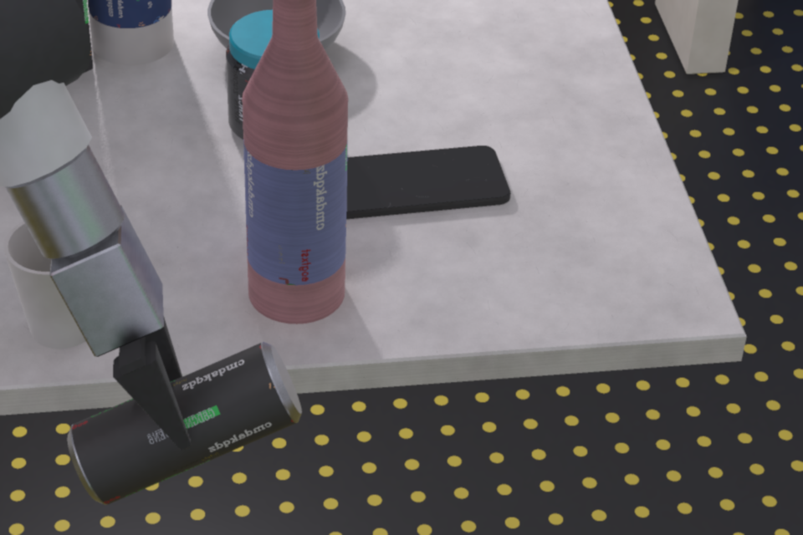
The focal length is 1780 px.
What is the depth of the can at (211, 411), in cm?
104.7
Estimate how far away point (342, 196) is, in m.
1.32
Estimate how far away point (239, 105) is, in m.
1.51
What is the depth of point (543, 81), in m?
1.63
